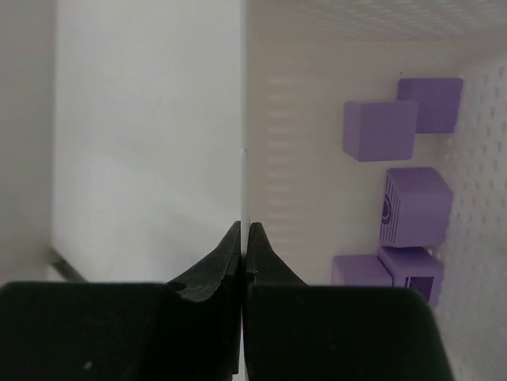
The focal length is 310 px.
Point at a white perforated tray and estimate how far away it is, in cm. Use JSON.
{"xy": [321, 55], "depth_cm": 19.5}
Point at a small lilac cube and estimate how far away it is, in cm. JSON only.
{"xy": [437, 95], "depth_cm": 18.9}
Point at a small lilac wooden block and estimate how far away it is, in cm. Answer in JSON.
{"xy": [352, 270], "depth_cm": 20.3}
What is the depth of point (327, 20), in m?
0.171
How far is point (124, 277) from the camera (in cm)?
51.3
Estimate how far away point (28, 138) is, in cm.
63.7
